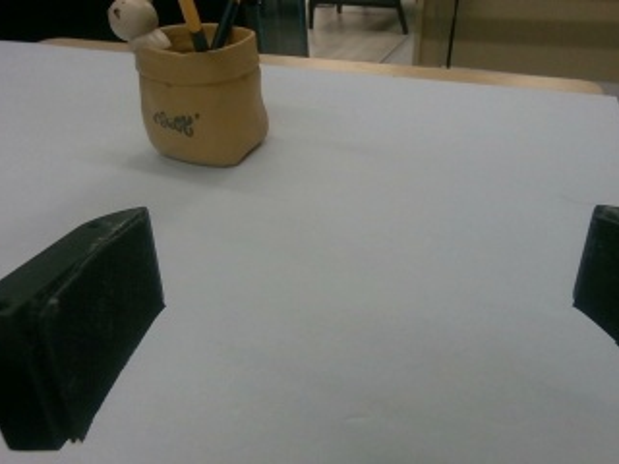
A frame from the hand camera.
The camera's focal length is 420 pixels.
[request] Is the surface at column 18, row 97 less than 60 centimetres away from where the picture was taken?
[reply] Yep.
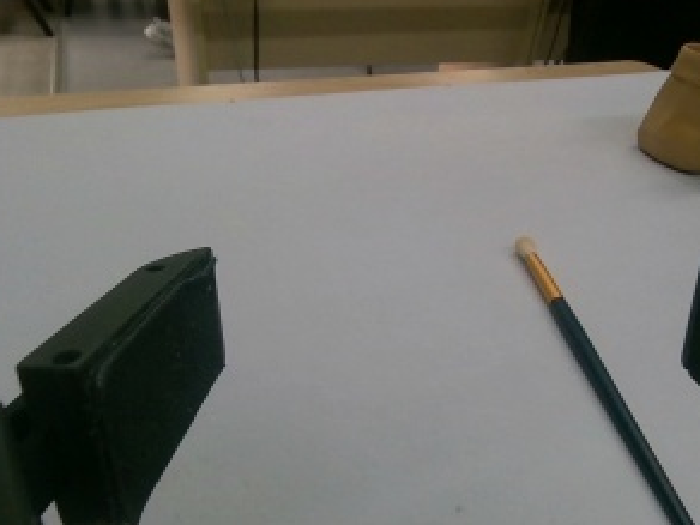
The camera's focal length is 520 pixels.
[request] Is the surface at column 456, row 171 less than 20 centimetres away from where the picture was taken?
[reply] Nope.
